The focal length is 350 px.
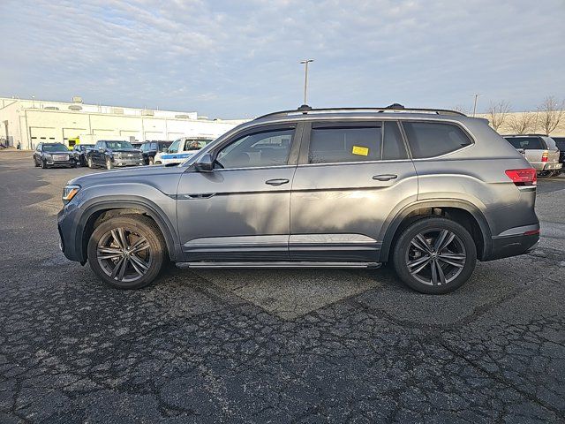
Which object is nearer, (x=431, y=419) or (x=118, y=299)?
(x=431, y=419)

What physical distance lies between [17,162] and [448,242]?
117 ft

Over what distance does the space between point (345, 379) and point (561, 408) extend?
1311 millimetres

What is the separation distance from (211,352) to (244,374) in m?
0.39

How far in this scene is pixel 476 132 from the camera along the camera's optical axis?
12.5 feet

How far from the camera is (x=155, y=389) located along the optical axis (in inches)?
92.5

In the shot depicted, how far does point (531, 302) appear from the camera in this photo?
3605mm

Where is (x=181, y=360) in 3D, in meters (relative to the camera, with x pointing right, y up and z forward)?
(-0.76, -1.12, 2.65)

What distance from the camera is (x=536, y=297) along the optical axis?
3.73m

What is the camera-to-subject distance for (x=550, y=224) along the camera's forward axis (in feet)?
23.6

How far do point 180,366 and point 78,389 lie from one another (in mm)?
663

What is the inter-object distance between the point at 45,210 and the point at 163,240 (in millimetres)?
6626

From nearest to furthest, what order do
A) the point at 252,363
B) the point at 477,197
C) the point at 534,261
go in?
the point at 252,363 → the point at 477,197 → the point at 534,261

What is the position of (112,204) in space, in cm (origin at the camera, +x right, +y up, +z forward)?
(-187, 8, 385)

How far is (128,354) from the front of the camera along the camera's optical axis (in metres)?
2.72

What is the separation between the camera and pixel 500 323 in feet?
10.4

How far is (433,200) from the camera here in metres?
3.65

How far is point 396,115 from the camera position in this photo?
3.92m

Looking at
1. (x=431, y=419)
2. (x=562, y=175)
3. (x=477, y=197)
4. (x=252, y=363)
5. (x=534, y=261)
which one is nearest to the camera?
(x=431, y=419)

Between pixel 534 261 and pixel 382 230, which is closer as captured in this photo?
pixel 382 230

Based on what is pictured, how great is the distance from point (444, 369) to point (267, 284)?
2021mm

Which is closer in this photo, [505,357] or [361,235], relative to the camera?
[505,357]

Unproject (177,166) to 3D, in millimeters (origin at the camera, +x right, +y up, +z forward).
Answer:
(-1205, 519, 4004)
